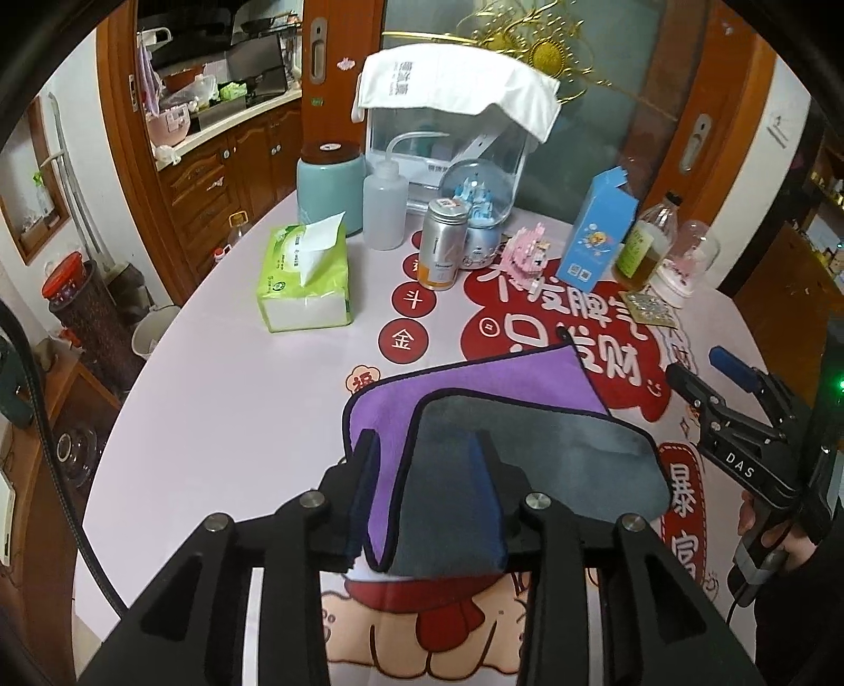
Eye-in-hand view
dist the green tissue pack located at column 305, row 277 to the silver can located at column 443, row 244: 16.1 cm
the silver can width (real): 5.2 cm
